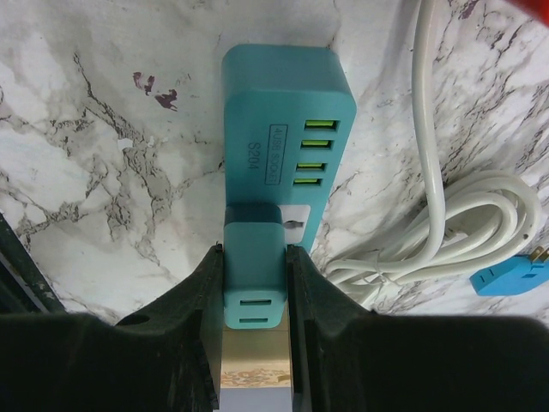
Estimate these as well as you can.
dist the small blue flat connector at (515, 273) to the teal boxy plastic plug at (255, 296)? (Unit: centimeters) Roughly is fine. Answer: 28
hey which is further back, the small blue flat connector at (515, 273) or the teal rectangular plastic power strip at (287, 94) Answer: small blue flat connector
More than 8 cm between the camera and the teal boxy plastic plug at (255, 296)? Yes or no? Answer: yes
Say which is more distant from the camera: the spot at (91, 121) or the spot at (132, 247). Answer: spot at (132, 247)
